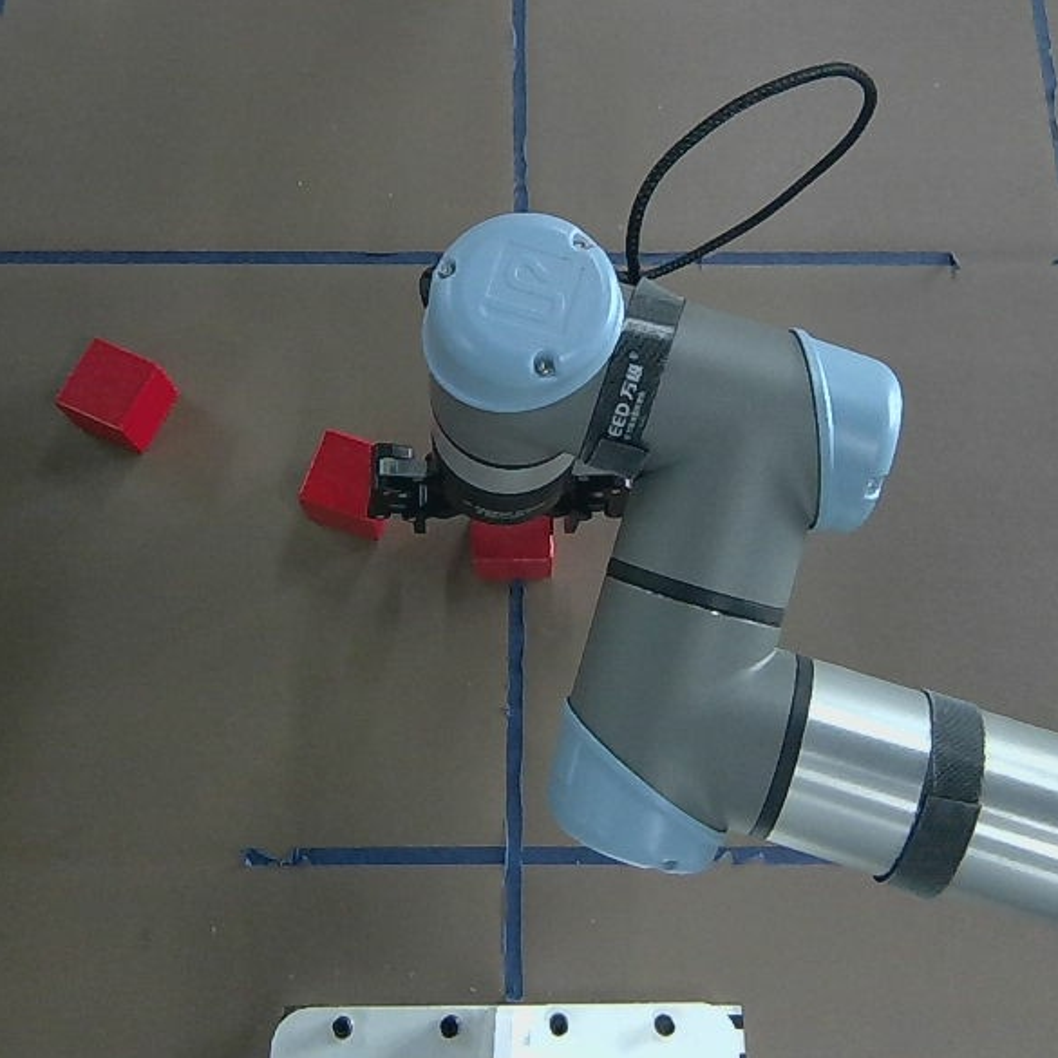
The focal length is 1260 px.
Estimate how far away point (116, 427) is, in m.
0.819
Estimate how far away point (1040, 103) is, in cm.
94.3
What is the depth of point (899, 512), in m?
0.833
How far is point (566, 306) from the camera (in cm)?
47.8
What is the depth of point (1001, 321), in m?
0.887
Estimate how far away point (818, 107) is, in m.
0.941
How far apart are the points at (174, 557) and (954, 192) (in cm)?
60.5
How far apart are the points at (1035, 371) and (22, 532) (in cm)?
68.6
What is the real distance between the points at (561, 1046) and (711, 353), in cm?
43.3
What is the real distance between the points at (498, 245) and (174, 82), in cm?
55.7
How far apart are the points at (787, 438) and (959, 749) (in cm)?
13.5
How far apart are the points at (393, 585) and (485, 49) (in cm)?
41.7
